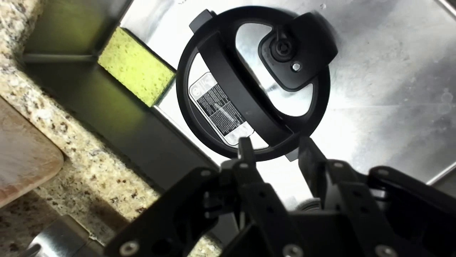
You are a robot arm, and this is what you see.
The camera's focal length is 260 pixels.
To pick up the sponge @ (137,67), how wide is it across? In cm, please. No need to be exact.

Around 7 cm, I'd say.

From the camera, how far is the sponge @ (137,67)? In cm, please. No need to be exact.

Around 42 cm.

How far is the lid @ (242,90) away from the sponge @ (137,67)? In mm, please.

About 203 mm, straight-line.

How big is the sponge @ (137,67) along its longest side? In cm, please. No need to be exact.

12 cm.

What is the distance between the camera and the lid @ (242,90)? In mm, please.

It's about 309 mm away.

